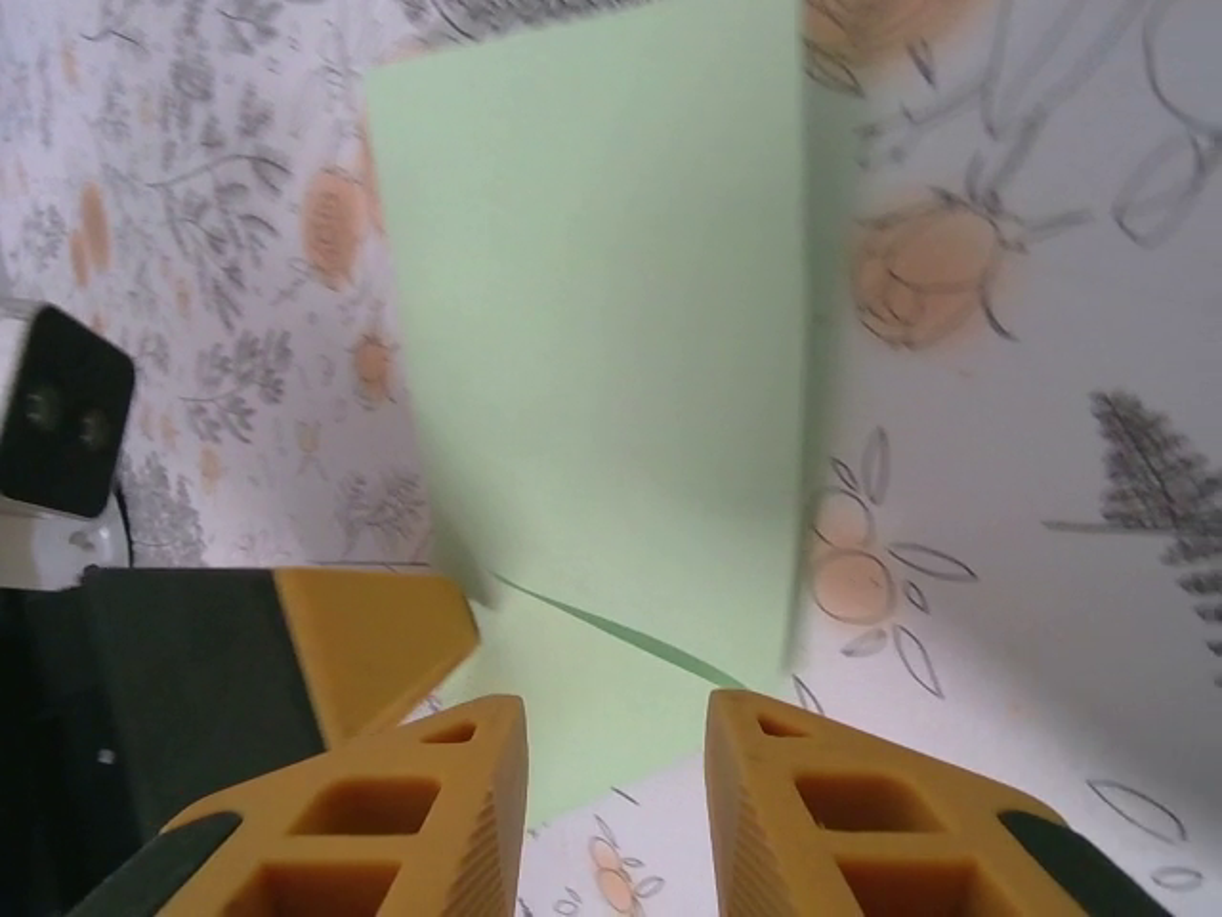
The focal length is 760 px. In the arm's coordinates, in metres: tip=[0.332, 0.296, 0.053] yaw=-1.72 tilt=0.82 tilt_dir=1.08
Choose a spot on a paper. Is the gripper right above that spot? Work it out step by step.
Paper: pixel (592, 180)
Where the gripper would land: (781, 638)
Error right in the image ≈ -0.040 m
Error up in the image ≈ 0.072 m
Image right, in the arm's axes = (cos(yaw), sin(yaw)) = (cos(-1.72), sin(-1.72)) = (-0.149, -0.989)
Image up, in the arm's axes = (-sin(yaw), cos(yaw)) = (0.989, -0.149)
Move = error right × image right + error up × image up = -0.040 × (-0.149, -0.989) + 0.072 × (0.989, -0.149) = (0.077, 0.029) m
Target = tip + move = (0.332, 0.296) + (0.077, 0.029) = (0.409, 0.325) m
Distance to move = √(0.077² + 0.029²) = 0.082 m
Lined up (within 0.02 m)? 0.082 ≥ 0.02, so no
